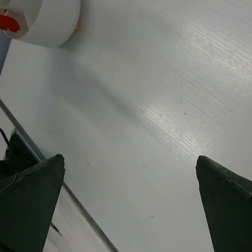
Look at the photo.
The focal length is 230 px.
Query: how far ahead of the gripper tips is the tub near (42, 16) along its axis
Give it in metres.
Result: 0.302 metres
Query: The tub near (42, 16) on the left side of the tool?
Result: Yes
